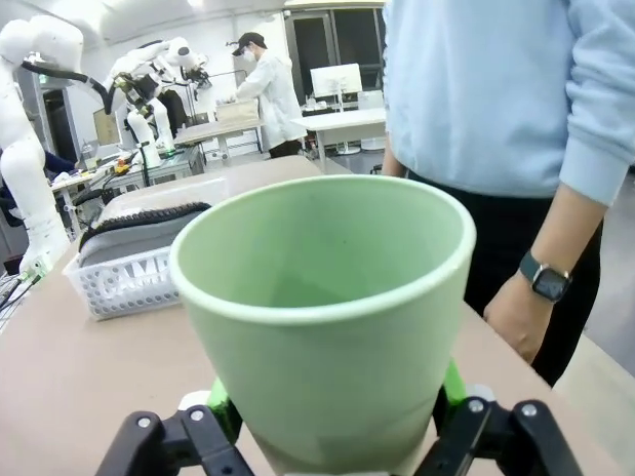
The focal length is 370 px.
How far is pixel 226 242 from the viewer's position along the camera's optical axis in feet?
0.406

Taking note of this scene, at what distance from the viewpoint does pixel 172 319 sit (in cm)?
38.7

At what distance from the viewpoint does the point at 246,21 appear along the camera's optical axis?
18.056ft

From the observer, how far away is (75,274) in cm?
36.6

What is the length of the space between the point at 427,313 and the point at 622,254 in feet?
9.011

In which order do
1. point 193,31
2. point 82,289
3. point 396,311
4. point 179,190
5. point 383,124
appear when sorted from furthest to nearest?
point 193,31 → point 383,124 → point 179,190 → point 82,289 → point 396,311

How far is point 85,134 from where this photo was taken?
4.949 meters

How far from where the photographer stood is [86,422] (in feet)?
0.820

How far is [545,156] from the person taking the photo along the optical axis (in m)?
0.354

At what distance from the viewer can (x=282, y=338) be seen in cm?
7.1

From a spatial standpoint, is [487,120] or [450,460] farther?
[487,120]

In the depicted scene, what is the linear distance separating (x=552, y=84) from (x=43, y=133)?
563.2cm

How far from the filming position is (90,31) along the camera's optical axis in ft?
12.686

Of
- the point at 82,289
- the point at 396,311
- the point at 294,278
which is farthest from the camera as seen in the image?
the point at 82,289

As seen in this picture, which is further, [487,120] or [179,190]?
[179,190]

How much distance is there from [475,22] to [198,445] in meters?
0.447

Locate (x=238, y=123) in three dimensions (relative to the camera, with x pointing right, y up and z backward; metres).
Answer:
(-0.537, 0.779, -2.404)

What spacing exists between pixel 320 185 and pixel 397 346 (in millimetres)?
76

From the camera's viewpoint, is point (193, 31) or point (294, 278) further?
point (193, 31)

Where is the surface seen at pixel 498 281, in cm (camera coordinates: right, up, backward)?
(25.9, -6.2, -48.6)

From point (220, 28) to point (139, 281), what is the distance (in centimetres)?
632.6

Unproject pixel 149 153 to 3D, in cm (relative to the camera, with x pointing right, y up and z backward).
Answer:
(-105.7, 53.6, -212.9)

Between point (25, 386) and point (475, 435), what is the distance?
1.408 feet
